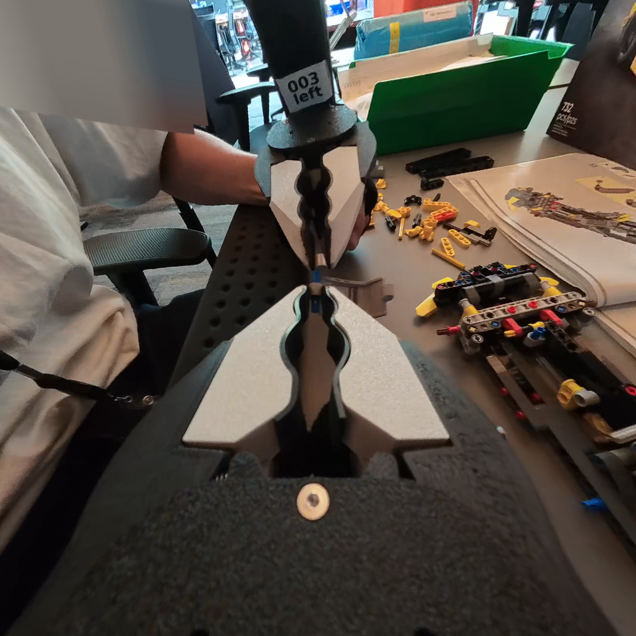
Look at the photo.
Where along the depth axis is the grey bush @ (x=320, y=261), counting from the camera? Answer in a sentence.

The distance between the lens and the grey bush @ (x=320, y=261) is 0.152 m.

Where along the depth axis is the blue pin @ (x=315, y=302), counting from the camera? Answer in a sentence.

The distance between the lens and the blue pin @ (x=315, y=302) is 0.145 m.

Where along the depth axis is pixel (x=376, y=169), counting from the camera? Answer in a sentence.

The distance between the lens and pixel (x=376, y=169) is 0.404 m.

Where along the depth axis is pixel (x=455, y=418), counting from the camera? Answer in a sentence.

The distance between the lens and pixel (x=455, y=418) is 0.069 m.

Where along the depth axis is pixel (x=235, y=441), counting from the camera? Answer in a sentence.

The distance between the lens and pixel (x=235, y=441) is 0.064 m.

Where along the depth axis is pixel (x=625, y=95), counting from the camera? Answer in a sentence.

The distance between the lens and pixel (x=625, y=95) is 0.327 m.

